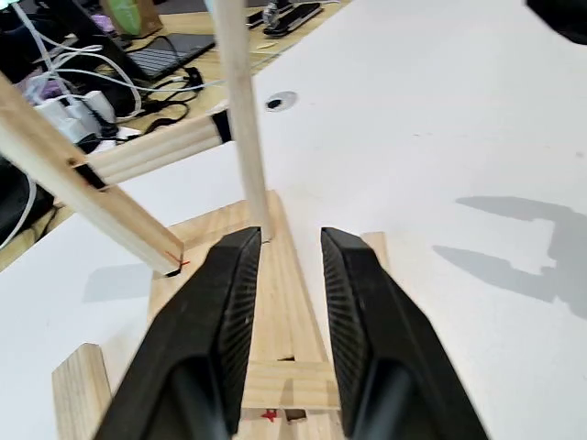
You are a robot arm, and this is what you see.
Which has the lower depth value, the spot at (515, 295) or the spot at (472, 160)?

The spot at (515, 295).

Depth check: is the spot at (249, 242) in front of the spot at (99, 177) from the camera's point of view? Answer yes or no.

Yes.

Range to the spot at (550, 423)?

15.5 cm.

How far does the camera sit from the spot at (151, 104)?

58.4 cm.

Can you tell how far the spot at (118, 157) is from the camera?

19.8 cm.

